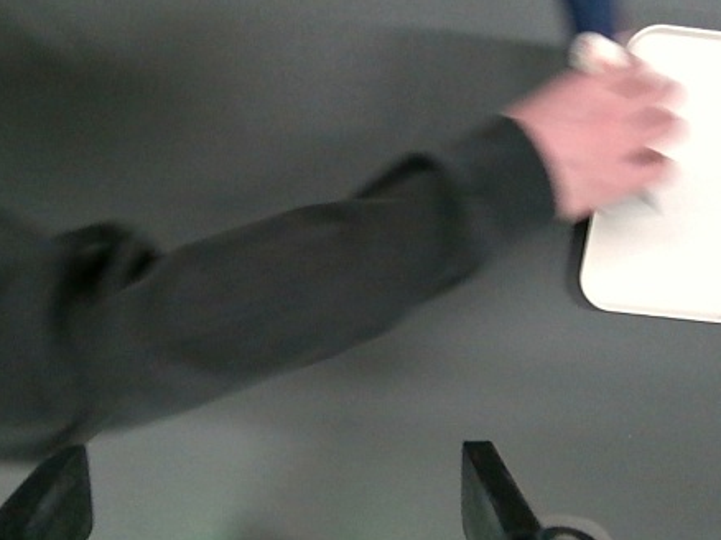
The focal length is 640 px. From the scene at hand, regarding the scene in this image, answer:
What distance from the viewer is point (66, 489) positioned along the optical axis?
0.442ft

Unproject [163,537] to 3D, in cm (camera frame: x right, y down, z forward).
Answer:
(-21.1, 28.6, 68.1)

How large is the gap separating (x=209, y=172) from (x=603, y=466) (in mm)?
455

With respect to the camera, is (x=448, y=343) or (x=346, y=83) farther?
(x=448, y=343)

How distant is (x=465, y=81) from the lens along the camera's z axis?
0.486 m

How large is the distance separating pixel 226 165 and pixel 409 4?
0.187 meters

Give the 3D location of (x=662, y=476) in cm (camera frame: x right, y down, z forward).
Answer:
(28.4, 19.4, 63.0)

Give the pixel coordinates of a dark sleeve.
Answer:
(200,298)

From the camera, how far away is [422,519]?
2.158 feet

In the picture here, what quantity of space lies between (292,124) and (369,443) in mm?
323

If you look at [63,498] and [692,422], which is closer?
[63,498]

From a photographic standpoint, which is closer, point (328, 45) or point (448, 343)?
point (328, 45)

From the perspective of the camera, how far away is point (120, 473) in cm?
65.8

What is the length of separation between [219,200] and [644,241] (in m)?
0.370

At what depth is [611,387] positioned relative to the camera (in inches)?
23.78

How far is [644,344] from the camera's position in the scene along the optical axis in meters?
0.594

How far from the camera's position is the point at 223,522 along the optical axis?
2.212 feet

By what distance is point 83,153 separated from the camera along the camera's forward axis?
1.627 ft
